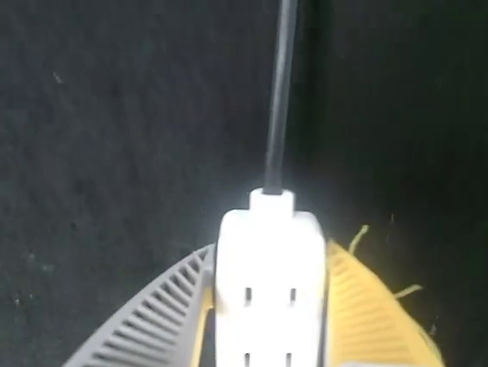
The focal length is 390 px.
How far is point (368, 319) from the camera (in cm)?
9.6
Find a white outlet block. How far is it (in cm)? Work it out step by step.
Pixel: (271, 249)
Edges: (215, 285), (324, 285)
Span in the image = 324 − 215 = 109 px
Real span ≈ 3.1 cm
Distance = focal length × real span ÷ span in the image = 390 × 3.1 ÷ 109 = 11.1 cm
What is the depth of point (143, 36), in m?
0.110
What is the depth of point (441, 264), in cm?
15.1
